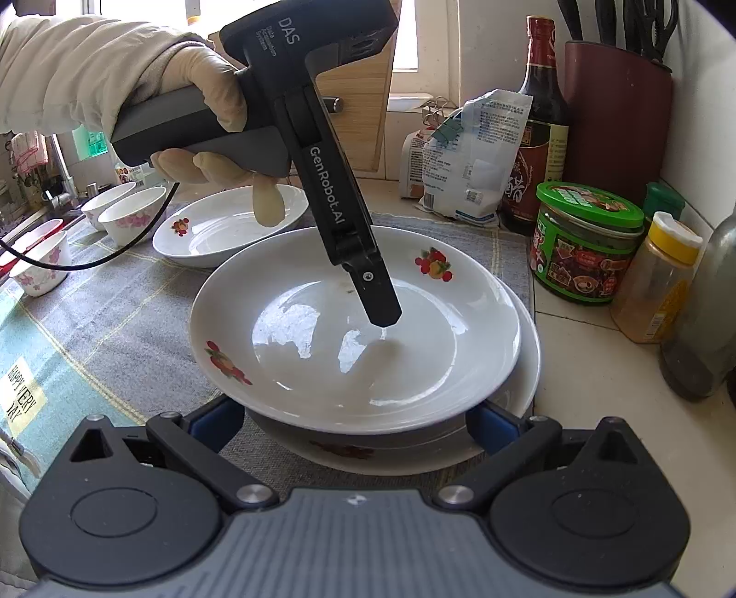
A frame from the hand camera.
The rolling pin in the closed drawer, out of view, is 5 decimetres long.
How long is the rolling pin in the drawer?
The rolling pin in the drawer is 5 decimetres long.

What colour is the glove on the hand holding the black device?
Cream or off-white

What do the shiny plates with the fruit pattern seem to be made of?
Glazed ceramic

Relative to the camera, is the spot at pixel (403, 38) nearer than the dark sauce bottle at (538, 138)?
no

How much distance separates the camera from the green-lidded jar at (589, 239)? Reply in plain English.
Relative to the camera, the green-lidded jar at (589, 239) sits at a depth of 21.2 cm.

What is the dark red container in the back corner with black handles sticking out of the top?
It looks like a knife block holding knives and scissors.

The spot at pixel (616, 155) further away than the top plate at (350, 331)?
yes

